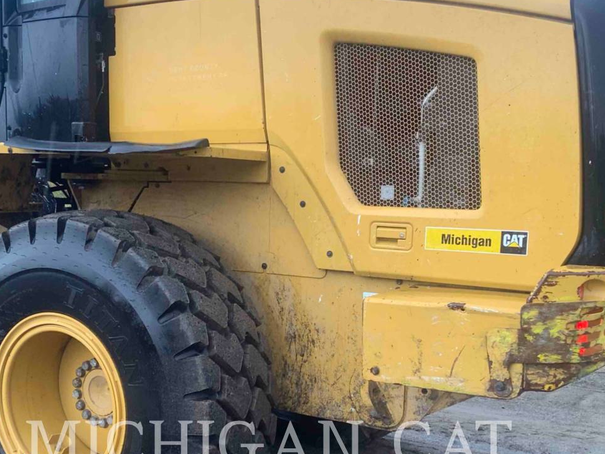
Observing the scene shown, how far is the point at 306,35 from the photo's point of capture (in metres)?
2.84

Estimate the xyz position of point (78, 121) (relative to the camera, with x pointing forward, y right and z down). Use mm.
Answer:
(3182, -954, -450)

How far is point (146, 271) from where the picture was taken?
103 inches

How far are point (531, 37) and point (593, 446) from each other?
2717 millimetres

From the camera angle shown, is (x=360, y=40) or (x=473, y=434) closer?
(x=360, y=40)

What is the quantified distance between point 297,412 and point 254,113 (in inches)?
46.9

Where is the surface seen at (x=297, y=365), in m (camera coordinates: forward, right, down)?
(2.94, -0.02, 0.55)

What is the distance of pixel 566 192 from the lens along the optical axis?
2.54 meters

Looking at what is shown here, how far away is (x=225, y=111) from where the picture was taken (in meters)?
3.00

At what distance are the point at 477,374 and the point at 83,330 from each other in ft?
4.68

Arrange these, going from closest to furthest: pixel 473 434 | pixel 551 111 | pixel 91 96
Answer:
1. pixel 551 111
2. pixel 91 96
3. pixel 473 434

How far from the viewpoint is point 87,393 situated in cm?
308

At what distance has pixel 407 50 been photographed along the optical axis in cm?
275

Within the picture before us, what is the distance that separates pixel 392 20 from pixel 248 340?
1.25m

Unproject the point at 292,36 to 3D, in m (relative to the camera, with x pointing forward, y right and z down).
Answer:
(2.86, -0.04, -0.71)

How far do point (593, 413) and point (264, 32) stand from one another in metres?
3.45

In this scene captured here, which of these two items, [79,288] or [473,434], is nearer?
[79,288]

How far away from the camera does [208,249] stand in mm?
3105

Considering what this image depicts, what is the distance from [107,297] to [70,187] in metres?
1.01

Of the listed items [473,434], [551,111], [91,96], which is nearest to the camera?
[551,111]

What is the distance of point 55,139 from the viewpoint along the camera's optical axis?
10.7 ft

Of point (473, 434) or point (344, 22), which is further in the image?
point (473, 434)

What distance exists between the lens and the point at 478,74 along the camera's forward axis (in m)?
2.64
